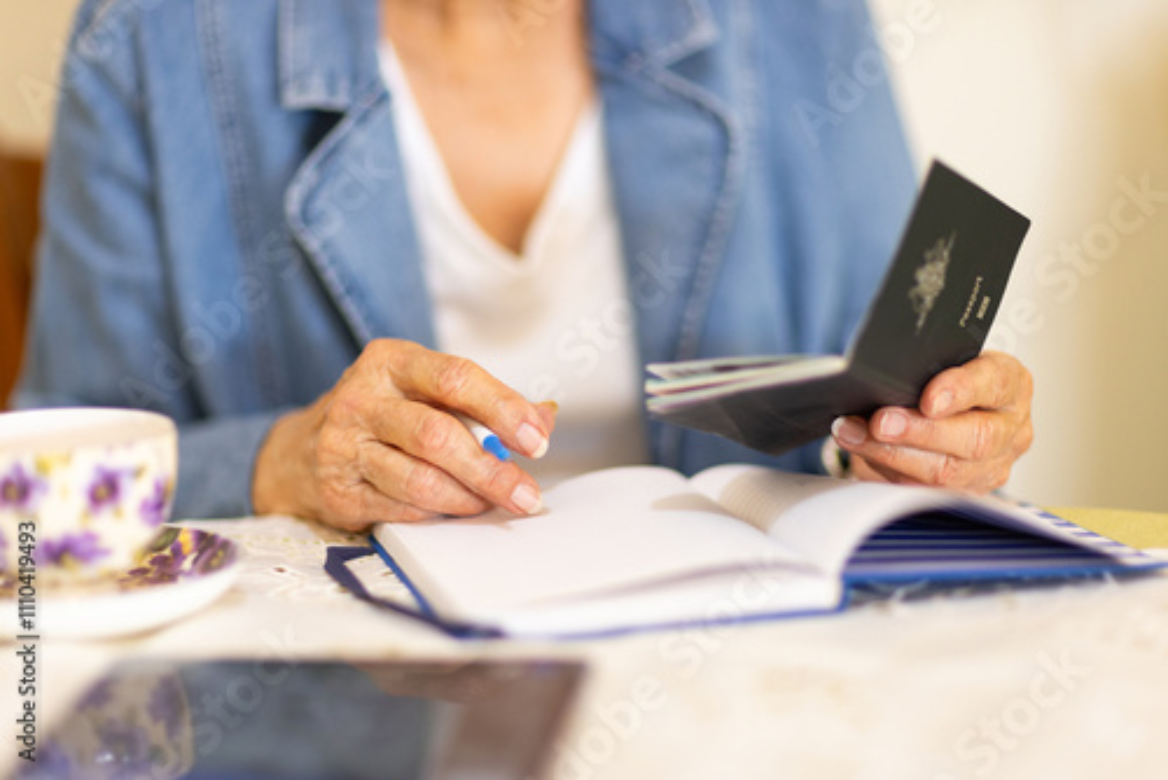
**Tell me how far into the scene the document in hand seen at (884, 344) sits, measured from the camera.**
569 mm

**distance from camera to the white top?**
918 mm

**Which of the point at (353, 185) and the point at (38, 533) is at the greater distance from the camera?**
the point at (353, 185)

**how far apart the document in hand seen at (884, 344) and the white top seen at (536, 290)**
375 mm

